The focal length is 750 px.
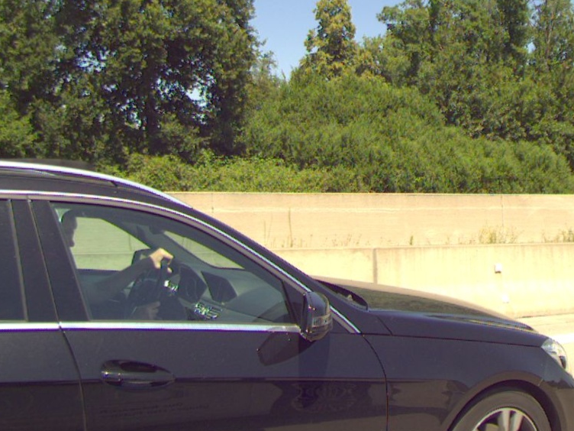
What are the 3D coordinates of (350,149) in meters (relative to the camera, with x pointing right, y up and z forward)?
(3.14, 3.11, 36.54)

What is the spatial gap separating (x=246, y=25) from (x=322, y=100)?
5.75 metres

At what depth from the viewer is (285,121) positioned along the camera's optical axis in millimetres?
39843

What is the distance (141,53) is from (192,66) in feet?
44.5

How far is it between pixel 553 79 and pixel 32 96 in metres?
32.1

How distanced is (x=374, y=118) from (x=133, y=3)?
46.4ft

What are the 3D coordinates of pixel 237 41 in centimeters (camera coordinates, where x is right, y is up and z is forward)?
(-242, 833, 3730)

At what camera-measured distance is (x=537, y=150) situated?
41750mm

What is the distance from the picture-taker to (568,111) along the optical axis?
47.0 m

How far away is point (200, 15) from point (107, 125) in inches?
277

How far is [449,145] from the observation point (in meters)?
38.4

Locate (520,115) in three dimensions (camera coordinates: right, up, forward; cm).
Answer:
(1478, 606, 4650)

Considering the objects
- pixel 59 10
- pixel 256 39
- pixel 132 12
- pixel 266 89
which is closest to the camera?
pixel 132 12

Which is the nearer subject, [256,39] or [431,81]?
[256,39]

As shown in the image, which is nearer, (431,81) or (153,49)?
(153,49)

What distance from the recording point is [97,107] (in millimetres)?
37269

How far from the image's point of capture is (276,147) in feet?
133

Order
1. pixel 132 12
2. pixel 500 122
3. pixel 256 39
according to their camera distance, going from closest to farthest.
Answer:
pixel 132 12 → pixel 256 39 → pixel 500 122

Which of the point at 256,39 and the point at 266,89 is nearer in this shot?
the point at 256,39

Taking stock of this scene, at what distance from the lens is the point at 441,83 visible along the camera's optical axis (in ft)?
149

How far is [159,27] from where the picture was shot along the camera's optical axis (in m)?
36.5

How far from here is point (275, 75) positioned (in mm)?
52720

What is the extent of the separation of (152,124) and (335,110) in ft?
33.0
